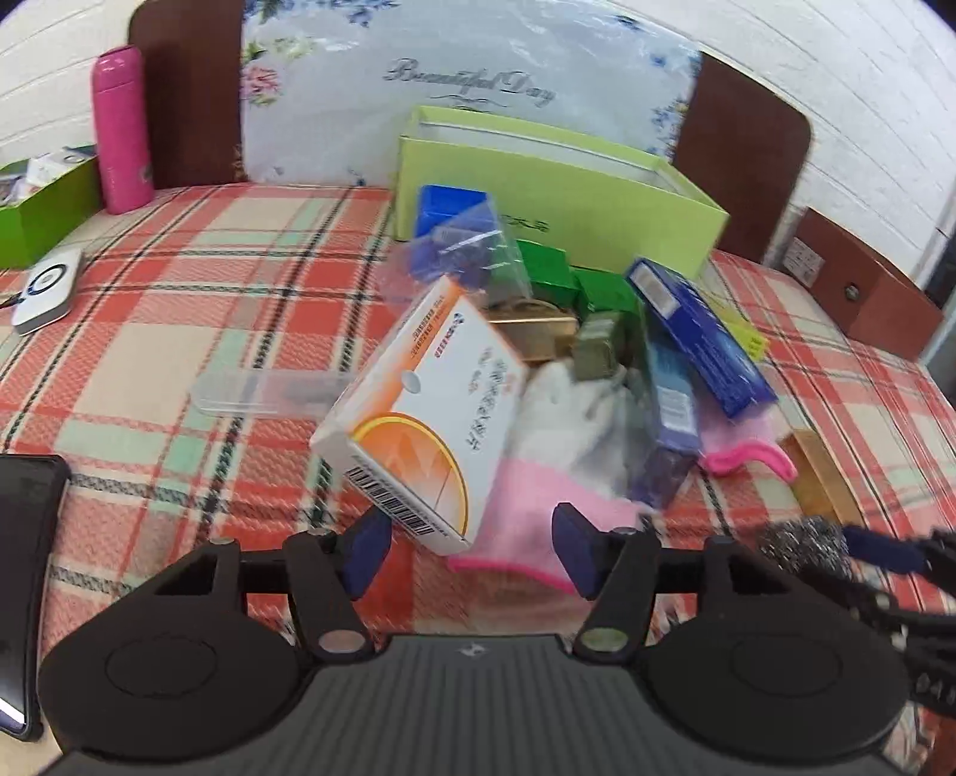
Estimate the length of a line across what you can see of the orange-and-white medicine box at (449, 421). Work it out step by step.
Real span ≈ 6.4 cm
Opposite edges: (369, 360), (500, 459)
Apparent span = √((500 - 369)² + (459 - 360)²) = 164 px
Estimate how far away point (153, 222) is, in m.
0.325
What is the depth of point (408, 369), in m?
0.163
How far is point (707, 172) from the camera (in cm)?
43.9
